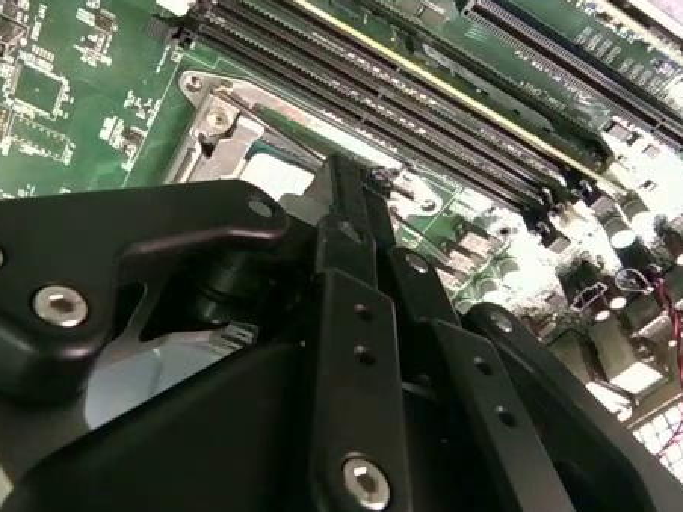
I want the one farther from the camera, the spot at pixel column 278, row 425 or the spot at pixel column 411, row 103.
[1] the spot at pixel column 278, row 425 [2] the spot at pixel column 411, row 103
2
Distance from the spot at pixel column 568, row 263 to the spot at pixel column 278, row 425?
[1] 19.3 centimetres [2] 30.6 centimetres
1
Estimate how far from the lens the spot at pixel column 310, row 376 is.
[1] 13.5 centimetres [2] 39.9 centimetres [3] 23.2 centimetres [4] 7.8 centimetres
4
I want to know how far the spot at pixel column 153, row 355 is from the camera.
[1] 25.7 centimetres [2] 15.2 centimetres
1
